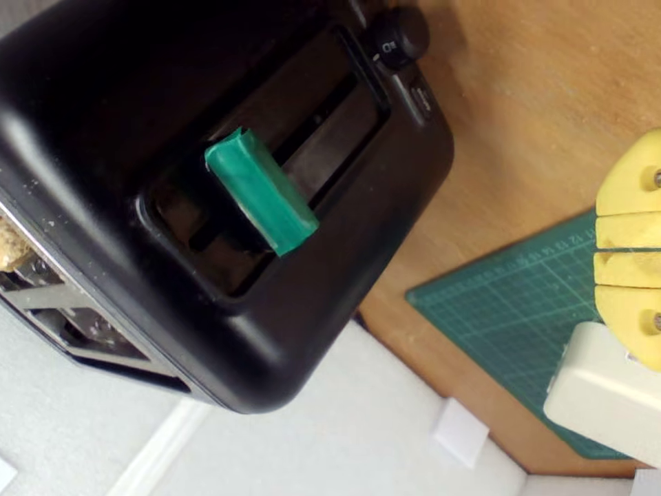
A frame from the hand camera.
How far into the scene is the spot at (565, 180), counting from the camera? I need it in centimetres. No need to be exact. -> 42 centimetres
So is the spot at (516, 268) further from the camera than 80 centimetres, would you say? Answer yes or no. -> No
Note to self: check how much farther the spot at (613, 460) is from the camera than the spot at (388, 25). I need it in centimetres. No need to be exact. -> 30 centimetres
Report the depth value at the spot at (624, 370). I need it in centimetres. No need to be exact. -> 46 centimetres
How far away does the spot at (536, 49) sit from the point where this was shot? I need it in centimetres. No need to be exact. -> 36 centimetres
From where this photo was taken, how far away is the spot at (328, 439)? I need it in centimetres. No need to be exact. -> 67 centimetres
